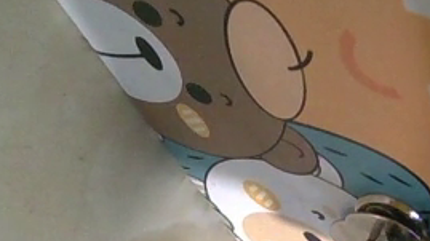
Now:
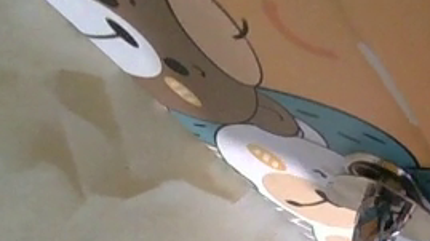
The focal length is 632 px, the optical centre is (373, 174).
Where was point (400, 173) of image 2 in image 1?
moved
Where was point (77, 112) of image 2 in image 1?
out of view
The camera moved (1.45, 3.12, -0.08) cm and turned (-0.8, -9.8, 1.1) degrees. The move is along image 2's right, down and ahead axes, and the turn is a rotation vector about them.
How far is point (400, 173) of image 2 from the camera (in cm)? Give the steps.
In image 1: it moved, so can't triangulate
Depth: about 8.6 cm
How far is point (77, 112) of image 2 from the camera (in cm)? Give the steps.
In image 1: out of view, so can't triangulate
Depth: about 10.1 cm
